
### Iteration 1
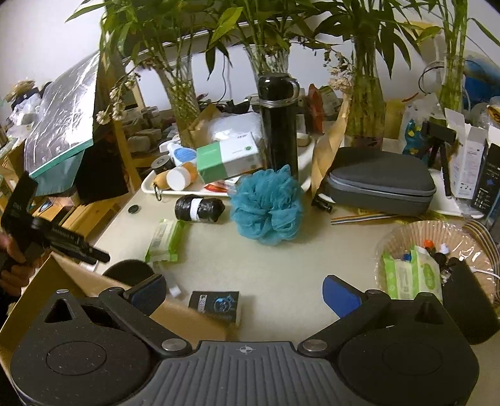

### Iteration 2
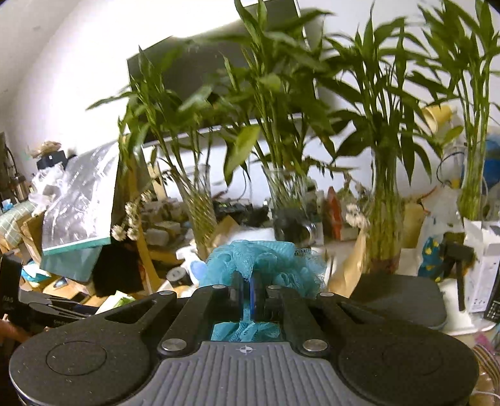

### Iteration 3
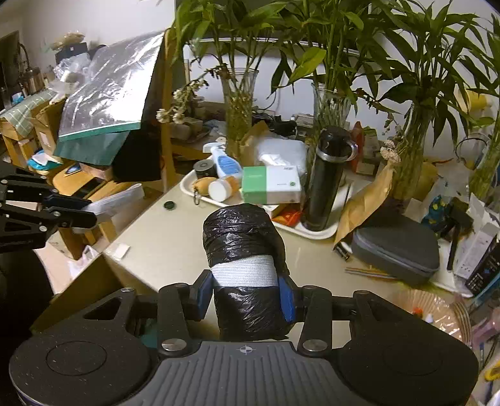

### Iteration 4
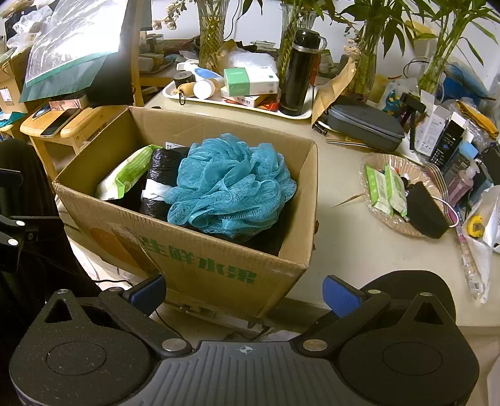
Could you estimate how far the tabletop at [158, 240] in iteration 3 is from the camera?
52.6 cm

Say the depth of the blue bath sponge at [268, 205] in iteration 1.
38.1 cm

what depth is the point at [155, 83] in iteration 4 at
94.5 cm

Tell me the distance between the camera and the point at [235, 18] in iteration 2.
85.6 cm

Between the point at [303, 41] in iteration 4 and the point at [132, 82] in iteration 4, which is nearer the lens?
The point at [303, 41] in iteration 4

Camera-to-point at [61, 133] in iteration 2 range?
157.0 cm

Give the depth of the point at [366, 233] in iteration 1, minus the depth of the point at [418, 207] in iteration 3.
-21.3 cm

